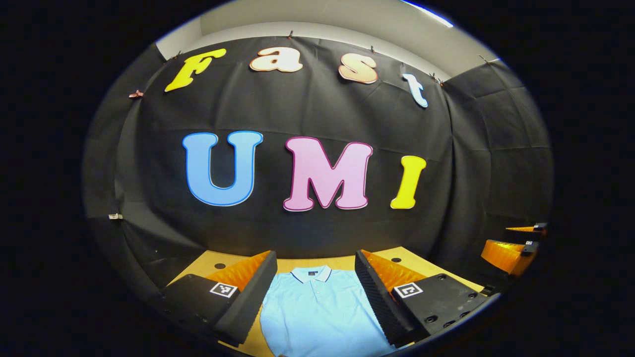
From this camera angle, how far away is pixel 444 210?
0.81m

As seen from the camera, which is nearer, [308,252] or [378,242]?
[308,252]

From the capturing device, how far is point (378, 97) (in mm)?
622

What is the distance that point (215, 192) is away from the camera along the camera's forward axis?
50.1cm

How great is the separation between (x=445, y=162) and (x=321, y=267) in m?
0.97

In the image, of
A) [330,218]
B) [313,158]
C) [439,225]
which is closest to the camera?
[313,158]

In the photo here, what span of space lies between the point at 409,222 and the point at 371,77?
35.64 inches

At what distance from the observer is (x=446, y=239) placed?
750 millimetres

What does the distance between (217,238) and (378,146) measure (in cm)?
86.3

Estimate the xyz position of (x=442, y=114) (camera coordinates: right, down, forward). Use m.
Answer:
(0.828, -0.524, 0.752)

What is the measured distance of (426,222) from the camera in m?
0.80

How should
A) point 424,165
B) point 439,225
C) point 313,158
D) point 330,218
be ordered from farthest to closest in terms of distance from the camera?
point 439,225 > point 424,165 > point 330,218 > point 313,158

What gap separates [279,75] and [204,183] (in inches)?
22.33

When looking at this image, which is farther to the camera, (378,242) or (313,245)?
(378,242)

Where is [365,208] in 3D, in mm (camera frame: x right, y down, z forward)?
(197, 133, 688)

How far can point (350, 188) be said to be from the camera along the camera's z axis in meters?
0.65

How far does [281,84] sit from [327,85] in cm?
19.2

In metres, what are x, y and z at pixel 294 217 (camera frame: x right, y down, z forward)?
(-0.104, 0.159, 0.612)

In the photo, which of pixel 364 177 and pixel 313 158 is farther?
pixel 364 177

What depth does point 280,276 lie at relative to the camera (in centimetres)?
53.3

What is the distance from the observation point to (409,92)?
65.5 centimetres

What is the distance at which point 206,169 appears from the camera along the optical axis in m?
0.48

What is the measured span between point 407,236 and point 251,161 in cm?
93.0
